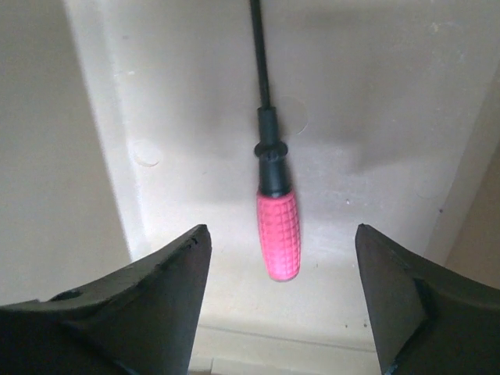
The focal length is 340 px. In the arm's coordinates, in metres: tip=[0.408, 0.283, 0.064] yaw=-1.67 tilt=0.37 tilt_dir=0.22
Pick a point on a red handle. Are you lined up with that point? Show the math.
Red handle: pixel (276, 208)
Spot straight below the gripper: (291, 195)
Error right in the image ~ -0.007 m
Error up in the image ~ -0.007 m
Image right, in the arm's axes = (cos(yaw), sin(yaw)) = (cos(-1.67), sin(-1.67)) = (-0.099, -0.995)
Image up, in the arm's axes = (-sin(yaw), cos(yaw)) = (0.995, -0.099)
Move = error right * image right + error up * image up = -0.007 * (-0.099, -0.995) + (-0.007) * (0.995, -0.099) = (-0.006, 0.008) m
New position = tip + move = (0.408, 0.283) + (-0.006, 0.008) = (0.402, 0.291) m
Distance to move = sqrt((-0.006)**2 + 0.008**2) = 0.010 m
Lined up (within 0.02 m)? 0.010 < 0.02, so yes
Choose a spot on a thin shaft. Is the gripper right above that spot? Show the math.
Thin shaft: pixel (258, 30)
Spot straight below the gripper: (291, 195)
Error right in the image ~ -0.014 m
Error up in the image ~ 0.077 m
Image right, in the arm's axes = (cos(yaw), sin(yaw)) = (cos(-1.67), sin(-1.67)) = (-0.099, -0.995)
Image up, in the arm's axes = (-sin(yaw), cos(yaw)) = (0.995, -0.099)
Move = error right * image right + error up * image up = -0.014 * (-0.099, -0.995) + 0.077 * (0.995, -0.099) = (0.078, 0.006) m
New position = tip + move = (0.408, 0.283) + (0.078, 0.006) = (0.486, 0.289) m
Distance to move = sqrt(0.078**2 + 0.006**2) = 0.078 m
Lined up (within 0.02 m)? 0.078 >= 0.02, so no
